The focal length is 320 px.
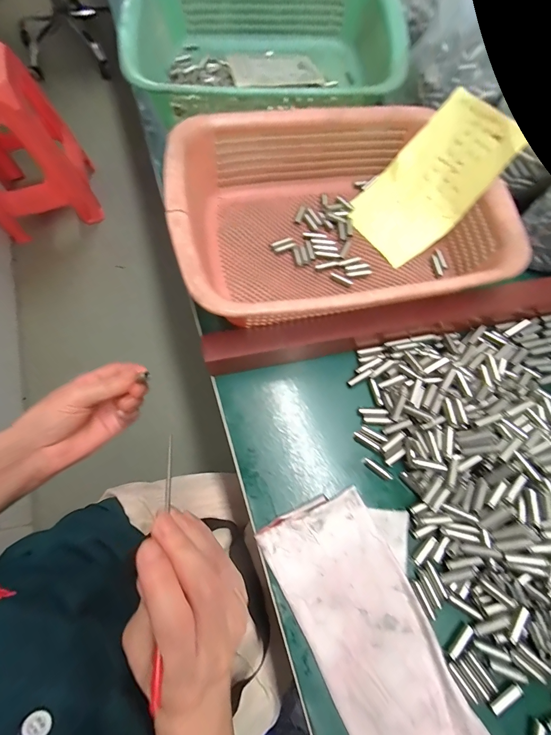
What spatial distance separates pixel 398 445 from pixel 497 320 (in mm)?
169

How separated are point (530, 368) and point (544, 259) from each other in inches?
4.73

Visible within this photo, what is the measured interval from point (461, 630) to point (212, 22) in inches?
27.92

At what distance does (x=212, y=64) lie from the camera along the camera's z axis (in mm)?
417

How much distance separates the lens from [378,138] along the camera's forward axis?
34.6 centimetres

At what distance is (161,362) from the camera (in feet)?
4.80

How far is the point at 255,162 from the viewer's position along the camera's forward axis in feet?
1.13

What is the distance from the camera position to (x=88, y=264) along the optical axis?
52.19 inches

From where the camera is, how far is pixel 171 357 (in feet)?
4.80

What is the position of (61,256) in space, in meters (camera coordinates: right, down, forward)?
(-0.933, -0.482, 1.395)

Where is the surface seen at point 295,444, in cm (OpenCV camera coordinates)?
(1.8, 6.8, 28.2)

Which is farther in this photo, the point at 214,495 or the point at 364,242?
the point at 214,495

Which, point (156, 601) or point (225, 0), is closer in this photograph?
point (156, 601)

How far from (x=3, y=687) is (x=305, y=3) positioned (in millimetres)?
700

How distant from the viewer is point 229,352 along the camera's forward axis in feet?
0.88

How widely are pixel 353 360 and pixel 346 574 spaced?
17.8cm

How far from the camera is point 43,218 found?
127.1 cm

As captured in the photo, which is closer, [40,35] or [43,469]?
[43,469]

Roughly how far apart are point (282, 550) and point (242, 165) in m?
0.37

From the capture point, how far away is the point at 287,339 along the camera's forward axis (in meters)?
0.28

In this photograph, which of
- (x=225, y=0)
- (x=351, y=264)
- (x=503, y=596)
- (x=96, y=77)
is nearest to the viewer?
(x=503, y=596)

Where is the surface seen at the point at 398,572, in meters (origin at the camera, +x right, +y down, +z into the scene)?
(0.094, 0.158, 0.246)

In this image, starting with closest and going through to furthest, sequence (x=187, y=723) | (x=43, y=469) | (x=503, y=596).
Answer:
(x=187, y=723)
(x=503, y=596)
(x=43, y=469)
